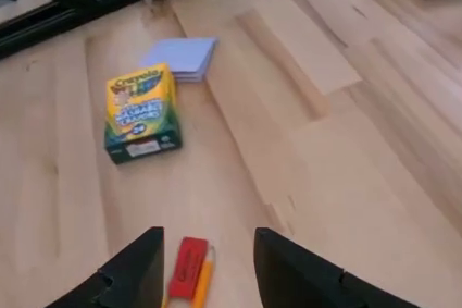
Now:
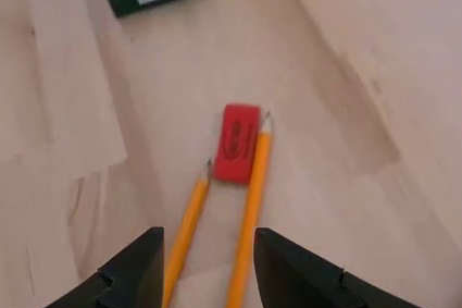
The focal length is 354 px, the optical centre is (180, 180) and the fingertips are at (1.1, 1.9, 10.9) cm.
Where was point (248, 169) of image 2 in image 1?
[193, 290]
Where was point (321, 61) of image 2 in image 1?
[253, 207]
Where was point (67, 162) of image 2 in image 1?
[67, 271]
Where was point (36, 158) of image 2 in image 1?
[46, 269]
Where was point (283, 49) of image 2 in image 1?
[228, 196]
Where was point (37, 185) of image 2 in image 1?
[44, 290]
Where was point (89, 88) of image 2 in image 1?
[90, 215]
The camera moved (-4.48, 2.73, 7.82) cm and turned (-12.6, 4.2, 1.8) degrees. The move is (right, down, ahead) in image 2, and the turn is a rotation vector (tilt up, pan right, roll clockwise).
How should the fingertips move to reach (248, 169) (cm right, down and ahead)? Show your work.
In image 1: (193, 290)
Lens distortion: small
With the camera's turn undone = (193, 290) rotated by (12.6, -4.2, -1.8) degrees = (169, 209)
Parallax in x = 169 - 248 = -79 px
Pixels from centre = 169 - 180 = -11 px
Depth = (focal length * move right - pixels from centre * move ahead) / parallax = (354 * (-4.48) - (-11) * 7.82) / (-79) = (-1585.92 - (-86.02)) / (-79) = -1499.9 / (-79) = 19.0 cm
Right of the camera = (x - centre x) * depth / focal length = (248 - 180) * 19.0 / 354 = 3.6 cm
Down from the camera = (y - centre y) * depth / focal length = (169 - 180) * 19.0 / 354 = -0.6 cm
From the fingertips = (right, down, depth) - fingertips = (3.6, -0.6, 19.0) - (1.1, 1.9, 10.9) = (2.5, -2.5, 8.1) cm
Between the fingers? no
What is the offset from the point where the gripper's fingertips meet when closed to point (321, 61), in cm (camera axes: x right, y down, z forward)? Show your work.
In image 1: (253, 207)
Lens distortion: small
With the camera's turn undone = (253, 207) rotated by (12.6, -4.2, -1.8) degrees = (226, 127)
Parallax in x = 226 - 321 = -95 px
Pixels from centre = 226 - 180 = 46 px
Depth = (focal length * move right - pixels from centre * move ahead) / parallax = (354 * (-4.48) - 46 * 7.82) / (-95) = (-1585.92 - 359.72) / (-95) = -1945.64 / (-95) = 20.5 cm
Right of the camera = (x - centre x) * depth / focal length = (321 - 180) * 20.5 / 354 = 8.2 cm
Down from the camera = (y - centre y) * depth / focal length = (61 - 180) * 20.5 / 354 = -6.9 cm
From the fingertips = (right, down, depth) - fingertips = (8.2, -6.9, 20.5) - (1.1, 1.9, 10.9) = (7.1, -8.8, 9.6) cm
Between the fingers? no
